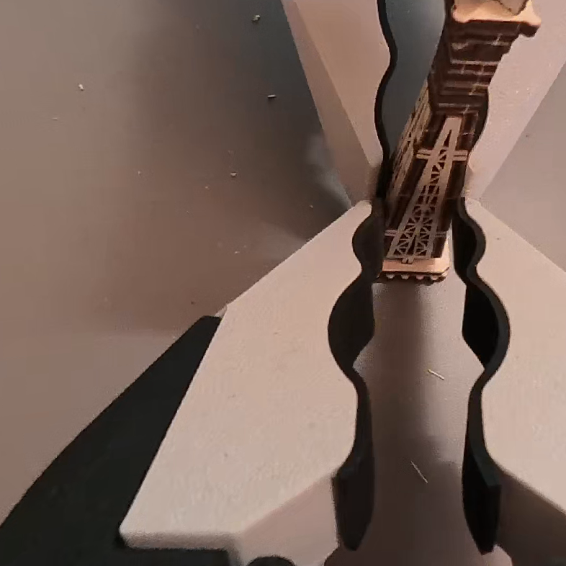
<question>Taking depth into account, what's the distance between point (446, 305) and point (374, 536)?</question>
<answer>About 66 millimetres.</answer>
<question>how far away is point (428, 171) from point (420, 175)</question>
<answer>About 2 millimetres.</answer>
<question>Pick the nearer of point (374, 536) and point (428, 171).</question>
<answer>Point (428, 171).</answer>
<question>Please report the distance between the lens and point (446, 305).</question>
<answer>About 167 millimetres.</answer>
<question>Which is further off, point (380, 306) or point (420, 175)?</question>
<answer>Point (380, 306).</answer>
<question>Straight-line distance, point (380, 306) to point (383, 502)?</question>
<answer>About 53 millimetres.</answer>
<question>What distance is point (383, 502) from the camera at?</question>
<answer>About 152 millimetres.</answer>
